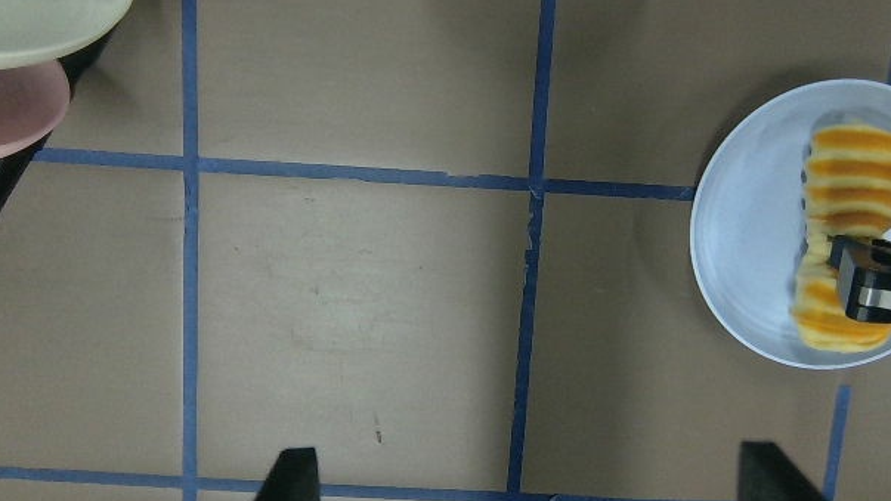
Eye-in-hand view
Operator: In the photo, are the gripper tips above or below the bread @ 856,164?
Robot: The gripper tips appear below the bread @ 856,164 in the photo.
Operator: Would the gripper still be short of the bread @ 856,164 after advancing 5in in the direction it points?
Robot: Yes
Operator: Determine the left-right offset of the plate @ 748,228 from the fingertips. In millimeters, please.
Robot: Roughly 184mm to the right for the plate @ 748,228.
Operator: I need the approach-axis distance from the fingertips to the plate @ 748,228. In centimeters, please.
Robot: The plate @ 748,228 is 32.8cm ahead.
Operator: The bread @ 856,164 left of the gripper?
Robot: No
